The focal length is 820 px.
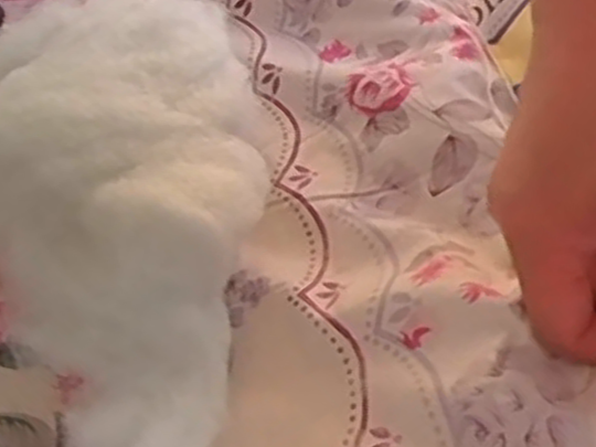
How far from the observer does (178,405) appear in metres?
0.287

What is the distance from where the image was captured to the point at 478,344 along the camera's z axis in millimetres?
296

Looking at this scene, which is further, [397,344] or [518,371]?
[397,344]

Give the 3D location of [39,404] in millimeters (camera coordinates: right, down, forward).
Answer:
(-106, 74, 331)

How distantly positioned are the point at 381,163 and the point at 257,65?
103mm

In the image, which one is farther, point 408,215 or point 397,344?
point 408,215

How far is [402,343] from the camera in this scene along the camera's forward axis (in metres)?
0.317

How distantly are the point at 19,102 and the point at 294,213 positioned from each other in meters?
0.134

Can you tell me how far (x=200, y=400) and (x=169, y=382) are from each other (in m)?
0.013

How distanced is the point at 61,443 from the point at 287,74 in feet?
0.736

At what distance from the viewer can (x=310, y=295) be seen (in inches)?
13.60

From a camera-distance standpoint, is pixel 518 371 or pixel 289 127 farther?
pixel 289 127

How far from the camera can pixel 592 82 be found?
0.256 meters

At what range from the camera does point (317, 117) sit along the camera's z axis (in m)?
0.428

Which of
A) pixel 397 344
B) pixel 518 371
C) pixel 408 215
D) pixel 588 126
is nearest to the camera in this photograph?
pixel 588 126

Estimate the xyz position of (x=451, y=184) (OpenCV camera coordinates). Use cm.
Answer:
(7.0, -1.8, 37.7)

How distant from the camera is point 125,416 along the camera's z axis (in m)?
0.286

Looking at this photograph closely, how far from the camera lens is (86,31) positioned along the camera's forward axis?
0.409 meters

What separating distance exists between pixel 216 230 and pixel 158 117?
67 mm

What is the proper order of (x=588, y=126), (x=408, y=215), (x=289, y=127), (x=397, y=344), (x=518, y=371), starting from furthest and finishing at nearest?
(x=289, y=127) → (x=408, y=215) → (x=397, y=344) → (x=518, y=371) → (x=588, y=126)

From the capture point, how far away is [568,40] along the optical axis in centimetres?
26.4

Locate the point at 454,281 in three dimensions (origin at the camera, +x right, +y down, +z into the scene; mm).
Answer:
(60, 23, 318)

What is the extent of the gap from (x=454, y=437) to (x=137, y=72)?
8.55 inches
